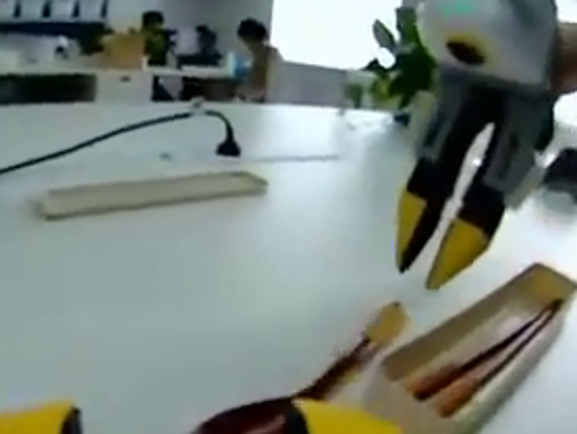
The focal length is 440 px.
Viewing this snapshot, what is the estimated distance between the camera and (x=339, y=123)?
109.7 cm

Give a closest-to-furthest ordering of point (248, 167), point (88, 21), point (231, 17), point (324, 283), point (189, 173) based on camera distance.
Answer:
point (324, 283)
point (189, 173)
point (248, 167)
point (88, 21)
point (231, 17)

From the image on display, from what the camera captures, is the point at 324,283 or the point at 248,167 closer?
the point at 324,283

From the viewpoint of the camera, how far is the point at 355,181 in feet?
1.872

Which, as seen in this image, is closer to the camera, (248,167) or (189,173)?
(189,173)

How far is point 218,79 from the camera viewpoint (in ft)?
11.189

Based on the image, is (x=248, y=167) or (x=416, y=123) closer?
(x=248, y=167)

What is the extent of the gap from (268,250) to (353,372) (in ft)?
0.468

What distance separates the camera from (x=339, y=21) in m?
3.559

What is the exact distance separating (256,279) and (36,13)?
5009 millimetres

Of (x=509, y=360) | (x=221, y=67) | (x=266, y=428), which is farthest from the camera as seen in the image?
(x=221, y=67)

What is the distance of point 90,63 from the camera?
2.686 metres

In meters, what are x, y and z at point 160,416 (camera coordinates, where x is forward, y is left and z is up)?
(0.158, 0.048, -0.082)

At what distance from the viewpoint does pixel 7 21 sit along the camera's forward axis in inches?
143.78

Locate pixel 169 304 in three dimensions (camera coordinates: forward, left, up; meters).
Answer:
(0.236, 0.067, -0.050)

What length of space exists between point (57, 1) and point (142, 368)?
513.4 centimetres

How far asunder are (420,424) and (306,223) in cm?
25.3

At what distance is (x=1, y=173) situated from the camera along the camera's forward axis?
1.264ft

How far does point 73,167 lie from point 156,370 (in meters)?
0.354

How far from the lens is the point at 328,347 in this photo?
8.84 inches

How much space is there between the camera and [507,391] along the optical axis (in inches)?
8.07

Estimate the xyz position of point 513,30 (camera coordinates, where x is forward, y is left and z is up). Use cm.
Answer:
(17.8, -11.5, 8.7)

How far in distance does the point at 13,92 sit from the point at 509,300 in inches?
165.41
